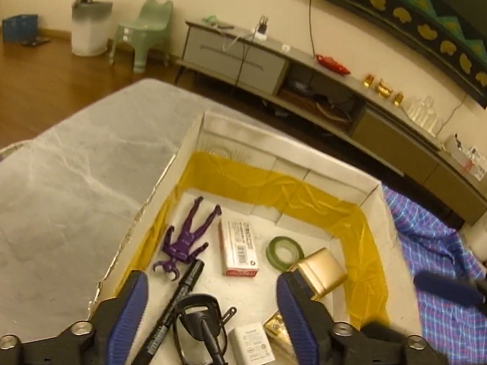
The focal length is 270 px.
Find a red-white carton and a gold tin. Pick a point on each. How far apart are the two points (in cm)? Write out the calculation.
Red-white carton: pixel (240, 249), depth ≈ 28.9 cm
Gold tin: pixel (322, 273), depth ≈ 25.2 cm
Difference in the image plane ≈ 8.5 cm
Depth difference = 28.9 − 25.2 = 3.7 cm
Distance = √(difference in the image plane² + depth difference²) = √(8.5² + 3.7²) = 9.3 cm
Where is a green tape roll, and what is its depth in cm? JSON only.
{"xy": [285, 251], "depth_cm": 31.5}
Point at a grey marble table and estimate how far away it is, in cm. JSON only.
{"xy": [18, 223], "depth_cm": 25.7}
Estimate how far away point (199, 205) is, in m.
0.32
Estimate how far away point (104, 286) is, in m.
0.13
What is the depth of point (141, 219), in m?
0.16
